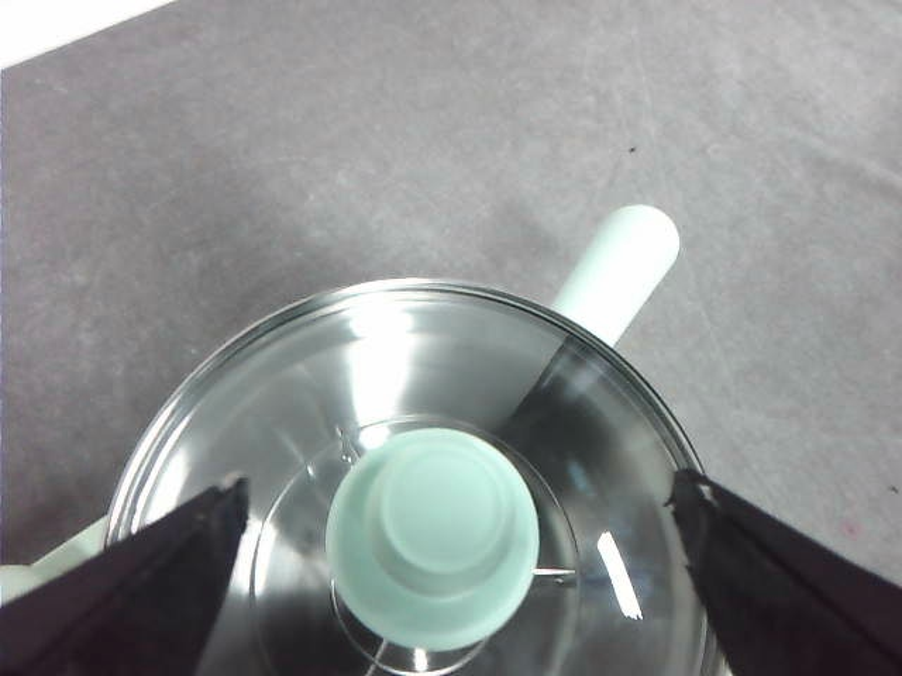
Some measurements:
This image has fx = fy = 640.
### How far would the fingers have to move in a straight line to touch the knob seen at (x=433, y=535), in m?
0.012 m

